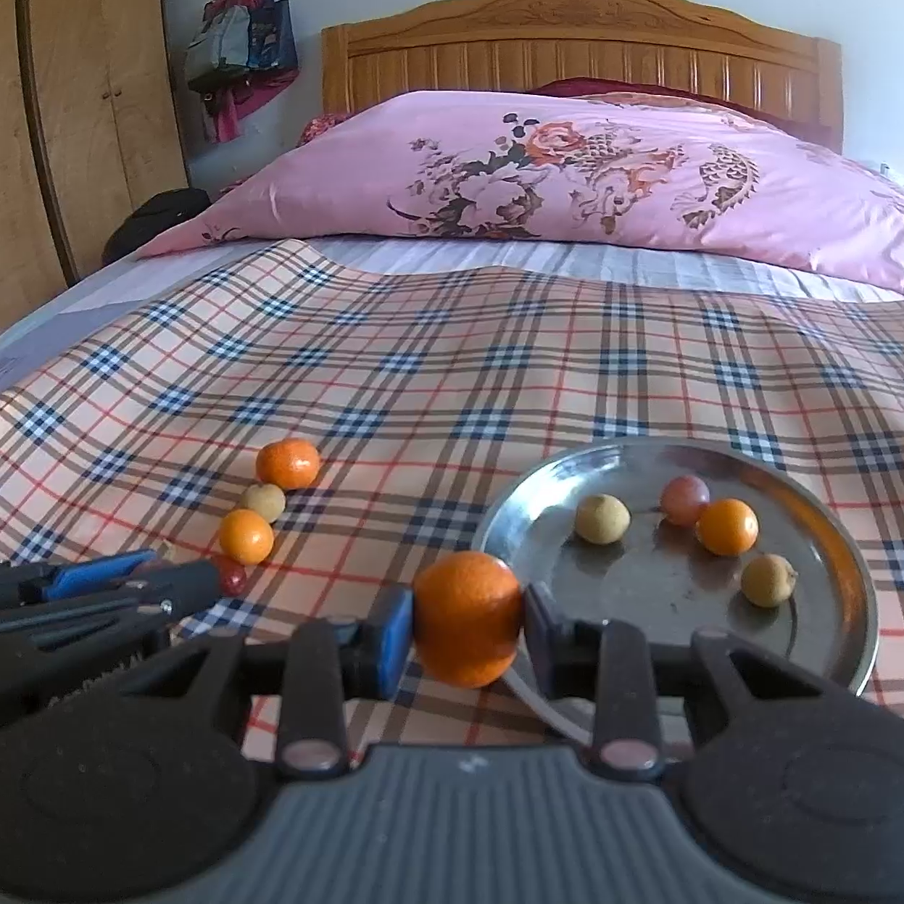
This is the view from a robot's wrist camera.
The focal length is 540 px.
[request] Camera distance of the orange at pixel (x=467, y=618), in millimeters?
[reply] Maybe 133 mm.
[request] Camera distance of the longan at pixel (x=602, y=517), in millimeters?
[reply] Maybe 287 mm.
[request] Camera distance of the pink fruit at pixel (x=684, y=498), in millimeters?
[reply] Maybe 293 mm.
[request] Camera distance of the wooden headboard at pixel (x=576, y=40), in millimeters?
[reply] Maybe 1451 mm.
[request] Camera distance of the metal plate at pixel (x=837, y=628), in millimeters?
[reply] Maybe 222 mm.
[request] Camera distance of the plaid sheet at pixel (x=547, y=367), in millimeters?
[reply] Maybe 445 mm.
